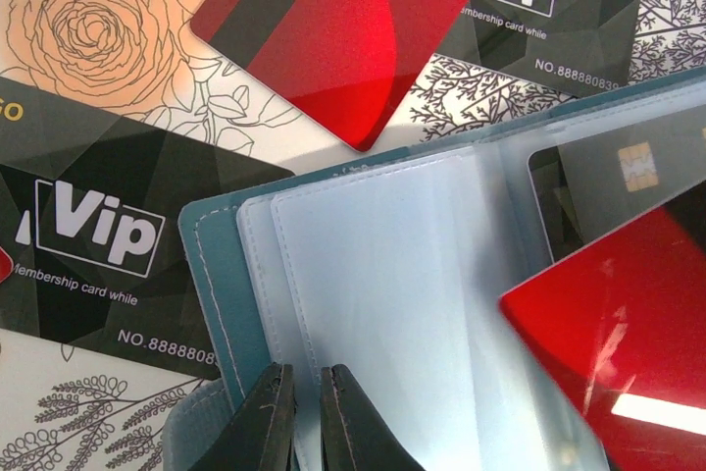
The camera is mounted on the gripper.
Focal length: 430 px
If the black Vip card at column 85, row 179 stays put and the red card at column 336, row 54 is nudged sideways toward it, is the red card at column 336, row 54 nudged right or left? left
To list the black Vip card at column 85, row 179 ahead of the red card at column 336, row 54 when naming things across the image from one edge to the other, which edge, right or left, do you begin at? left
